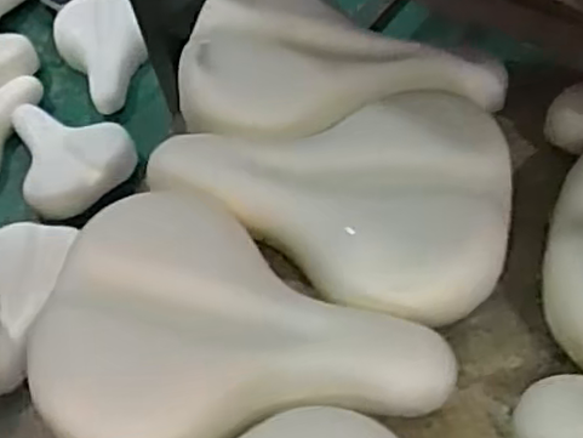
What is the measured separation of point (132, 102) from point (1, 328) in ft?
1.529

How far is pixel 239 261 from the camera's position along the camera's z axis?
0.523m

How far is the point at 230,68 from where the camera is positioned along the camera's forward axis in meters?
0.634

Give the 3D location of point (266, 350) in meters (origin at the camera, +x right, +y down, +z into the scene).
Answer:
(-0.016, 0.080, 0.485)

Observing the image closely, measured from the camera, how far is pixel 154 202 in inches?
21.37

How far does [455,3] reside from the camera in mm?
593

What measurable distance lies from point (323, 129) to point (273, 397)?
8.73 inches

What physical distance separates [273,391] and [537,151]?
1.031 ft

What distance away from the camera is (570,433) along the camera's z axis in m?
0.459

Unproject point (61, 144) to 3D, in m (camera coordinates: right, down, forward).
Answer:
(-0.388, -0.124, 1.346)

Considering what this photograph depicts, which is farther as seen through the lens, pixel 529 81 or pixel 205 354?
pixel 529 81

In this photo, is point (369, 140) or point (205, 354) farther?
point (369, 140)

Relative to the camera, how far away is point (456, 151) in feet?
1.826

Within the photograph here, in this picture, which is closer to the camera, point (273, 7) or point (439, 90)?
point (439, 90)

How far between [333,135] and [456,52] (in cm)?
12.3

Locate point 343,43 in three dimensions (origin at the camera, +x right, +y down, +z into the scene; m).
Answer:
(0.042, -0.142, 0.652)

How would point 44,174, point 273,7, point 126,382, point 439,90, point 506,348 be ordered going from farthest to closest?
point 44,174 > point 273,7 > point 439,90 > point 506,348 > point 126,382

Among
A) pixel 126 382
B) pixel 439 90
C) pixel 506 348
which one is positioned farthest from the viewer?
pixel 439 90

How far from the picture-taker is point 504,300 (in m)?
0.563

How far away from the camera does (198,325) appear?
49.3 cm

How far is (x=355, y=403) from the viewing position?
0.471 metres

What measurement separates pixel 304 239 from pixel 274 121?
11.9 centimetres

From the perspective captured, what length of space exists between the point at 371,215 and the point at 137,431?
0.665ft
